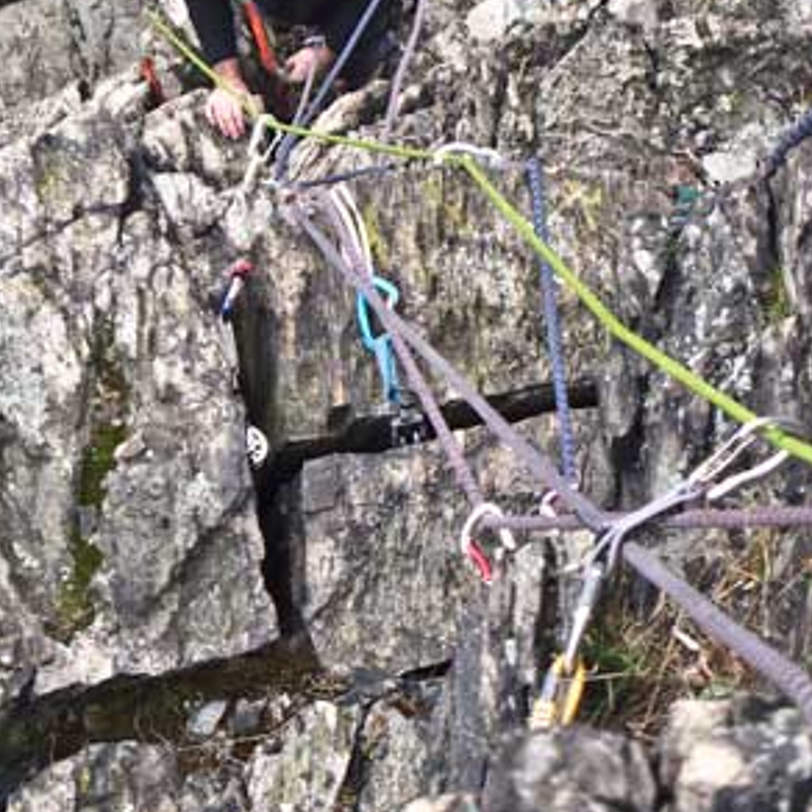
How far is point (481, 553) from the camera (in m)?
4.320
